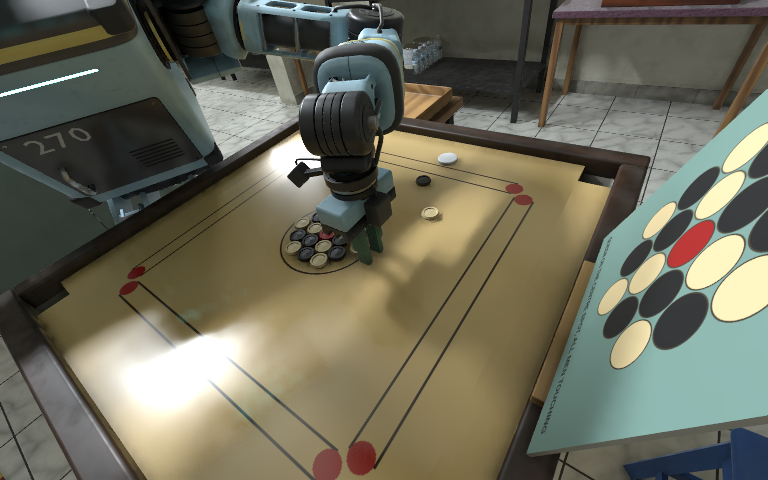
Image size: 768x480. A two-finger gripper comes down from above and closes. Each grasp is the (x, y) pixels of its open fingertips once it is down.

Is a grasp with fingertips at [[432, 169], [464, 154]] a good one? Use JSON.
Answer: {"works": true}

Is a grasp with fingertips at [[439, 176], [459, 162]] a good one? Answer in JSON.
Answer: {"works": false, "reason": "slips"}

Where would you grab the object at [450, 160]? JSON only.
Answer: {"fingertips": [[434, 156], [462, 165]]}

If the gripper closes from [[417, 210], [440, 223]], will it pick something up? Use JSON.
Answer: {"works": true}

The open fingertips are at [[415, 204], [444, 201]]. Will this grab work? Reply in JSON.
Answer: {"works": false, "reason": "misses"}

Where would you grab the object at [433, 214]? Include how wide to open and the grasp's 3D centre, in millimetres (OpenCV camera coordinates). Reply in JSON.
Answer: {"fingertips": [[416, 216], [446, 214]], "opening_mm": 51, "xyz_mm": [81, -42, 584]}

